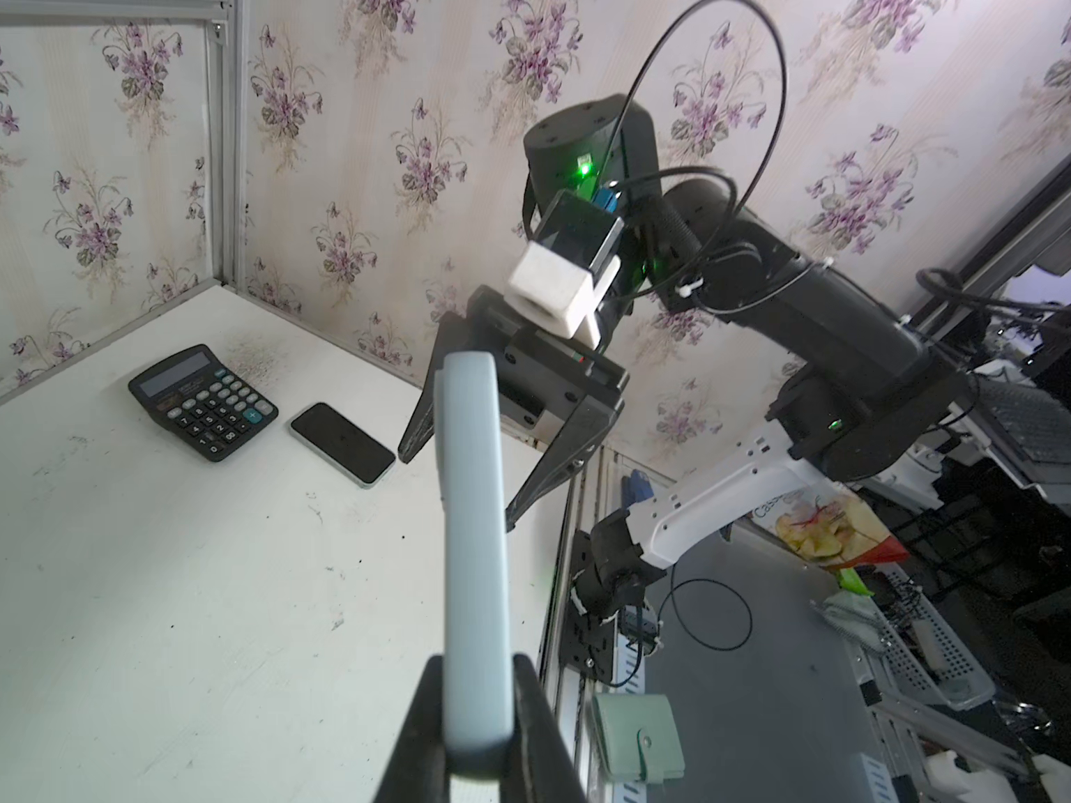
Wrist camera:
> Suppose the planner flips the frame vertically. Which side, left or right, holds the black calculator?
left
> Would lifting the black calculator straight up in the picture leave it on the left side of the image?
yes
